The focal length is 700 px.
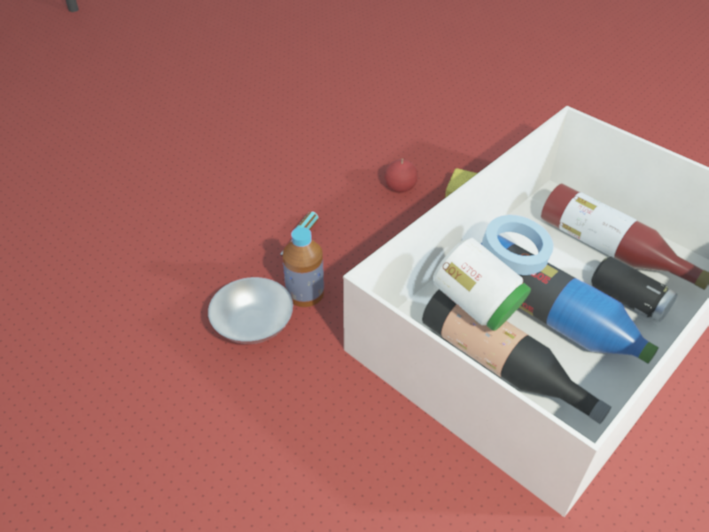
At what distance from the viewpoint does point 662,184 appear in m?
1.234

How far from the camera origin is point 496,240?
1100mm

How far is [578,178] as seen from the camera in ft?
4.443

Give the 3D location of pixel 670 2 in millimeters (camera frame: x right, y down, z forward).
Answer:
(898, -750, 1979)

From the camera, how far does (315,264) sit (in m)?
1.107

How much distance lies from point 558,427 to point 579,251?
0.519 meters

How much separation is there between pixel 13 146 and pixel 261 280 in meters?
0.712

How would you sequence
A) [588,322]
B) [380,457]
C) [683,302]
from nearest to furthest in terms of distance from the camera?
[380,457]
[588,322]
[683,302]

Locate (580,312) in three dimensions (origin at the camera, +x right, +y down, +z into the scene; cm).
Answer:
(34.3, 7.1, 105.9)

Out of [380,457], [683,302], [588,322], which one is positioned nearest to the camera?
[380,457]

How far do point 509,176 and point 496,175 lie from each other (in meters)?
0.055

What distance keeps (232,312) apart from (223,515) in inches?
13.58

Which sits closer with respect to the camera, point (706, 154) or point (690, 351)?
point (690, 351)

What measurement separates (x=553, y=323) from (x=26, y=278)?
894 millimetres

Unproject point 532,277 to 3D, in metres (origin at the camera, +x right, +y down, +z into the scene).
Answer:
(0.281, 0.019, 1.102)

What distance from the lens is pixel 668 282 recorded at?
1208 millimetres

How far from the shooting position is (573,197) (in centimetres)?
125.1

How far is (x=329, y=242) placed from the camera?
4.195 feet

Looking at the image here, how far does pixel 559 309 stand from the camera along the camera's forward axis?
107.5 centimetres

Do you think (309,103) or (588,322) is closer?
(588,322)

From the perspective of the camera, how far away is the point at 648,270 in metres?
1.228

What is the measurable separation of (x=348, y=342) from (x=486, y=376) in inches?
10.86
